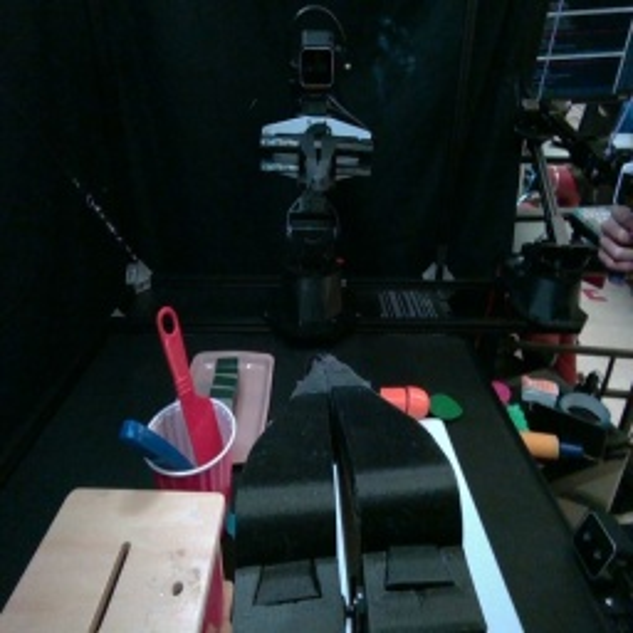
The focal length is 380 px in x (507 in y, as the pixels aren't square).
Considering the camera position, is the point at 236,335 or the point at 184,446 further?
the point at 236,335

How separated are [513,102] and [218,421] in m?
0.786

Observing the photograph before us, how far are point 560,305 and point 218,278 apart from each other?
76.0 centimetres

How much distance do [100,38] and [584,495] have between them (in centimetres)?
124.1

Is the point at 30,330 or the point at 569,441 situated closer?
the point at 30,330

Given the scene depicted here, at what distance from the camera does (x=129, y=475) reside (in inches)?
20.17

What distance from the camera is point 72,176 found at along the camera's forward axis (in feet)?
2.290

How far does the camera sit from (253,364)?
687 mm

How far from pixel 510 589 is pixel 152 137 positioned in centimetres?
89.6

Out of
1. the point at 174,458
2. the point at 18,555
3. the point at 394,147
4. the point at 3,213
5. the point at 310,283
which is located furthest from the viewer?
the point at 394,147

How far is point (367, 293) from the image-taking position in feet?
2.978

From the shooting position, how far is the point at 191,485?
37.6cm

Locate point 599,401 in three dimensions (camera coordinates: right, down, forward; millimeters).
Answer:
(620, 129, 829)

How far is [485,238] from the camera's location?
91.1cm

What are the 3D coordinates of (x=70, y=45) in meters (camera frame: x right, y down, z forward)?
(-0.454, -0.383, 0.694)

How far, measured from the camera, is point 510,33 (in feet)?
2.580

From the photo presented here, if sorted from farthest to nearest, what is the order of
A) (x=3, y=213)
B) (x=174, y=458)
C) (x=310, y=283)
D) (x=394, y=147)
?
(x=394, y=147)
(x=310, y=283)
(x=3, y=213)
(x=174, y=458)

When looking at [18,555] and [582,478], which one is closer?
[18,555]

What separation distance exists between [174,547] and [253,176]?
682 millimetres

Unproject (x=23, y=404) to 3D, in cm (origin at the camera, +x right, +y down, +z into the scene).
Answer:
(-45.0, 9.3, 57.7)

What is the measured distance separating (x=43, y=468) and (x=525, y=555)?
623 millimetres

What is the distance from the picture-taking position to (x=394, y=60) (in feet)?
2.625

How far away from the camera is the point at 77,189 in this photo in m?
0.711
